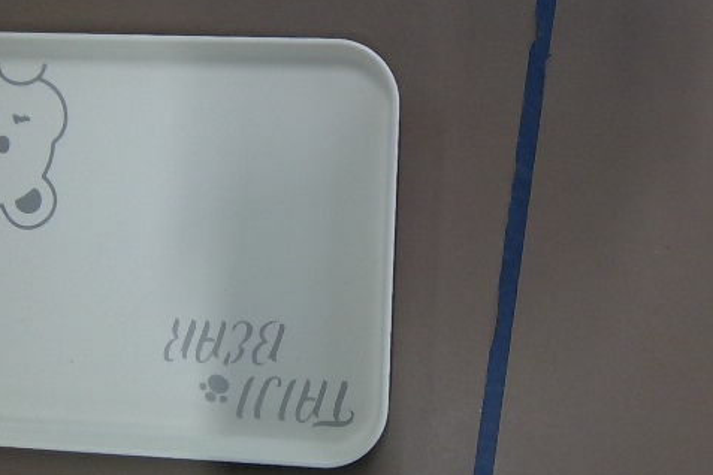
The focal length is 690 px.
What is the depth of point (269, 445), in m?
0.368
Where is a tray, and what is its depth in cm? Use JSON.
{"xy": [174, 202], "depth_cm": 37.1}
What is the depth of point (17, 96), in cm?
37.4
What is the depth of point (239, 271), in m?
0.370
